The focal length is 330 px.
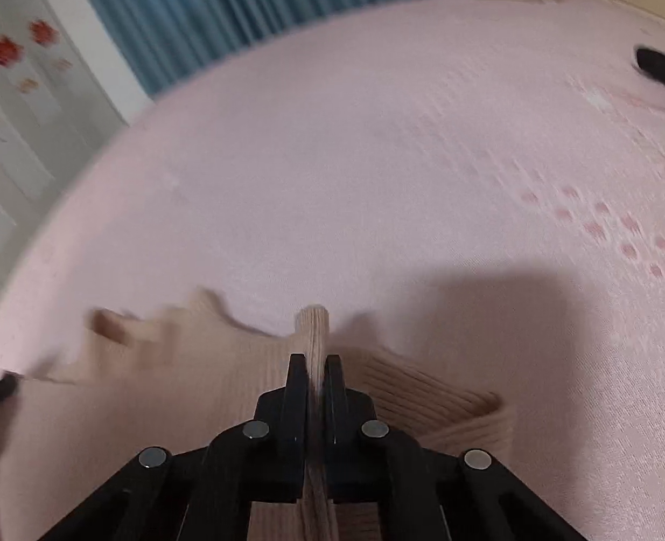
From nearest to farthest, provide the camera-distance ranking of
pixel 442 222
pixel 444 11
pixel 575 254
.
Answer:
1. pixel 575 254
2. pixel 442 222
3. pixel 444 11

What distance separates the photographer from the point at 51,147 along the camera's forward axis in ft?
4.452

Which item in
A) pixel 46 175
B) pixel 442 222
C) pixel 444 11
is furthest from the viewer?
pixel 46 175

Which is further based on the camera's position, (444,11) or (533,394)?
(444,11)

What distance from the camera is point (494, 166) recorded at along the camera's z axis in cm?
22.8

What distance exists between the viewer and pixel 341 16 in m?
1.047

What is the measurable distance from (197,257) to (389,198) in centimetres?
16.7

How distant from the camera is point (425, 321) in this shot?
16.9cm

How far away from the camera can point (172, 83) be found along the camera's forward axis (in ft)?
5.666

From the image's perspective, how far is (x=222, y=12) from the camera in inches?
56.18

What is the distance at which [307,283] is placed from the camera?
21.2 centimetres

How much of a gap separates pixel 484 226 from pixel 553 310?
2.83 inches

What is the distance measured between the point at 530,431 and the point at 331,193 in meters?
0.219

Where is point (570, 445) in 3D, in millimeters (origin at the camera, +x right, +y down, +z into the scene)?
(106, 75, 103)

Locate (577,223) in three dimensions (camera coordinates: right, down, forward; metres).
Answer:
(0.159, -0.031, 0.171)

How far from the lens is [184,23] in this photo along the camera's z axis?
1.446 metres

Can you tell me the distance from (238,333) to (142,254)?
0.665 feet

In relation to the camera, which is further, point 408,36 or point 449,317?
point 408,36

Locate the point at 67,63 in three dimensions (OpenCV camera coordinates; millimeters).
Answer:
(-1801, -1466, 1403)

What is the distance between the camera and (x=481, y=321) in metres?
0.158

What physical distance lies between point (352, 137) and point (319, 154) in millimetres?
39

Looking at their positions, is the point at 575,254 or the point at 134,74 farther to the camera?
the point at 134,74

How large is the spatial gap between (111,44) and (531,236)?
257.6 cm
